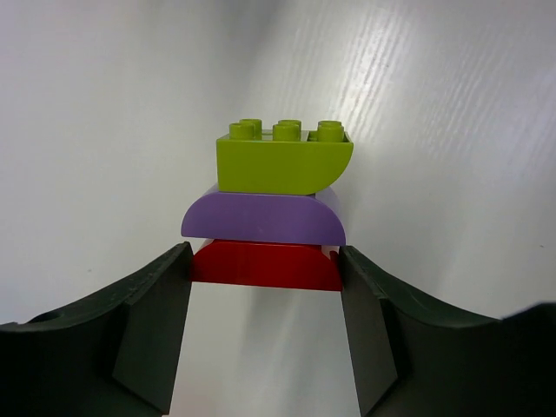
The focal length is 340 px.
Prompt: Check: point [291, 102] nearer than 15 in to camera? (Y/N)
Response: Y

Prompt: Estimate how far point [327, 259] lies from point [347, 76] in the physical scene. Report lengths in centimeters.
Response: 13.6 cm

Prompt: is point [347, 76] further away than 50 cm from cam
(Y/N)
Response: N

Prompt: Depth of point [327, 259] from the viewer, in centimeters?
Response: 12.9 cm

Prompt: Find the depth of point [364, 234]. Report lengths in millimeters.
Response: 227 mm

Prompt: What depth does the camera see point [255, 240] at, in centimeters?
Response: 12.9 cm

